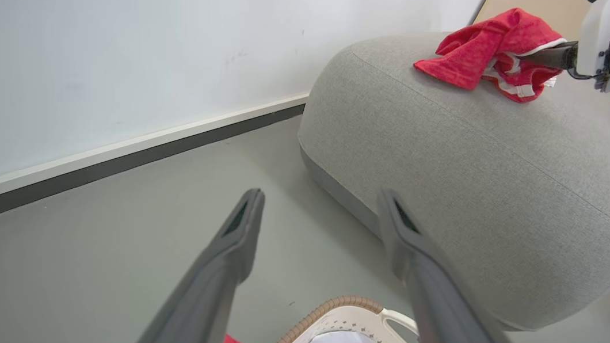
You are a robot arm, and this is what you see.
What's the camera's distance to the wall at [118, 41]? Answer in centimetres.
About 43.1 centimetres

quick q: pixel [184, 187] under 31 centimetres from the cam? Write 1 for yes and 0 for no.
0

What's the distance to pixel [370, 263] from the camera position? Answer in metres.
About 0.566 metres

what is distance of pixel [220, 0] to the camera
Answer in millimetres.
About 502 millimetres

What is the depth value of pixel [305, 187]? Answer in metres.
About 0.676 metres

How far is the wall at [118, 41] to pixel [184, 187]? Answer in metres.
About 0.284 metres

